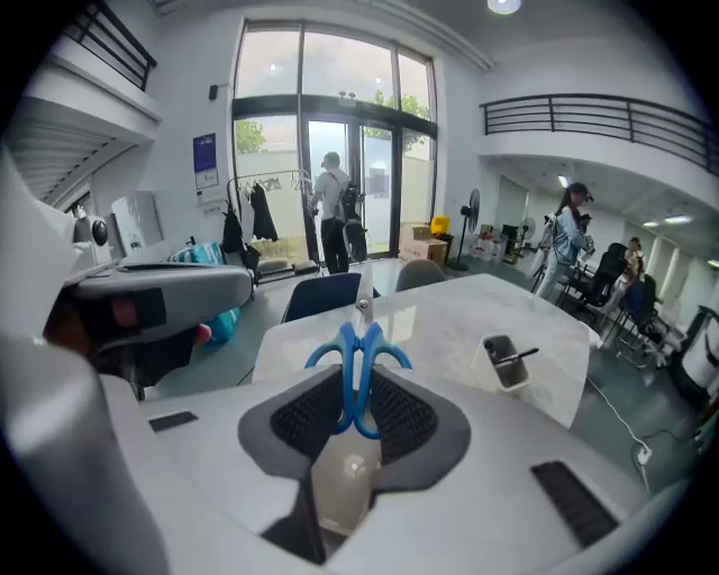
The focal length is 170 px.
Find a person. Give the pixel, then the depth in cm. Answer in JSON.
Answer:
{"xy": [338, 219], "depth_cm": 161.3}

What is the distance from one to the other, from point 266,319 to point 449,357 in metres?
1.86

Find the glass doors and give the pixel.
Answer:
[388, 185]

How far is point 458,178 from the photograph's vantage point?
2695 mm

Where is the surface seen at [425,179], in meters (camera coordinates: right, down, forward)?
(1.224, -2.005, 2.812)

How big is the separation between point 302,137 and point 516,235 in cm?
556.8

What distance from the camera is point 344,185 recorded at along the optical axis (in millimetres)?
1520

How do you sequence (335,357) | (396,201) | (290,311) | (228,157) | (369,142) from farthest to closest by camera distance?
(396,201)
(369,142)
(228,157)
(290,311)
(335,357)

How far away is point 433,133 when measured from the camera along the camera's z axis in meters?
2.38

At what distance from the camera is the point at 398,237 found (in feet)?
10.09

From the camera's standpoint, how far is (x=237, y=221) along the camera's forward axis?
171.7 cm

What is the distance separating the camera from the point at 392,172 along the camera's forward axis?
2558mm

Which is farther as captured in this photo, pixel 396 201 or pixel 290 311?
pixel 396 201

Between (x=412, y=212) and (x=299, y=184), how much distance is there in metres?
2.08

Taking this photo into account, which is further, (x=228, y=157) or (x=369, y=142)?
(x=369, y=142)

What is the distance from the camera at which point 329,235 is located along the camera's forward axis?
1.69 meters

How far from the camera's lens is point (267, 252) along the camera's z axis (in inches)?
94.42

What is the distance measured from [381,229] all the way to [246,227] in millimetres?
2157

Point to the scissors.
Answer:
[357,352]

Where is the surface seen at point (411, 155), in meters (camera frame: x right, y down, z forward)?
(0.907, -2.303, 2.532)
